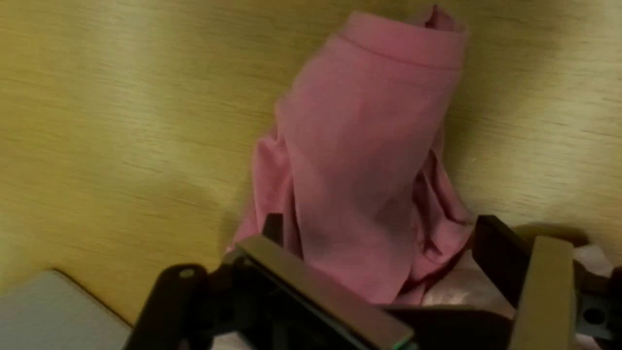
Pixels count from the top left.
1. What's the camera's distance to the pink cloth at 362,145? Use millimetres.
151
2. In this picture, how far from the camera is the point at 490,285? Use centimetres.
18.2
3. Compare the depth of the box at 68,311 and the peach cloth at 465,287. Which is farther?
box
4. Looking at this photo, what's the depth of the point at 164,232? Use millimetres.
249
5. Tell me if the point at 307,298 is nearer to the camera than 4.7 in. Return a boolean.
true
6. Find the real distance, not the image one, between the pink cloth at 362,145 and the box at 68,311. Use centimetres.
26.7
